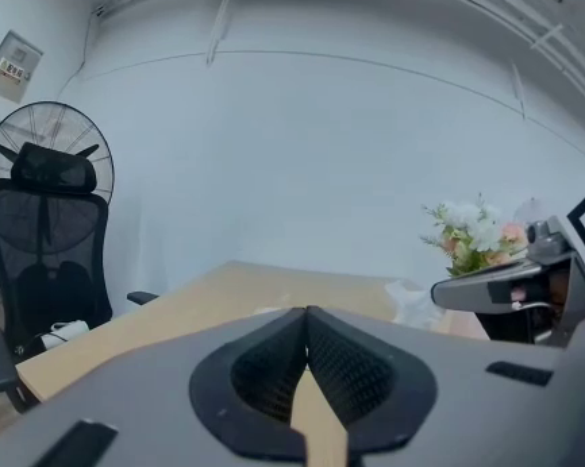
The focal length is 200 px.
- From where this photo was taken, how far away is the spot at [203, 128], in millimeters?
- 1118 millimeters
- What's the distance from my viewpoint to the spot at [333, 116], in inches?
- 42.2 inches
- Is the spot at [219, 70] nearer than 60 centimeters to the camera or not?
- nope
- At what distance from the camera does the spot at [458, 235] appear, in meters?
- 0.321 meters
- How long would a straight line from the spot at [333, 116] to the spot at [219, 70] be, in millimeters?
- 850 millimeters
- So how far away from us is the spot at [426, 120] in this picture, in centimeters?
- 103.6 centimeters
